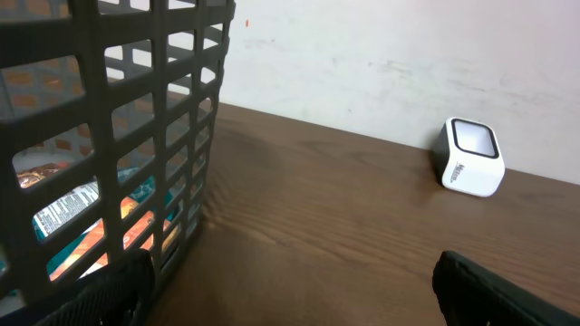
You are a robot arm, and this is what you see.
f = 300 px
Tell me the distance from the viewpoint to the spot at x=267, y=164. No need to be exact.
Approximately 452 millimeters.
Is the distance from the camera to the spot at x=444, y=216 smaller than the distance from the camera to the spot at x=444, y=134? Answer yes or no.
Yes.
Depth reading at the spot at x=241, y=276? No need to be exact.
That's 280 millimeters.
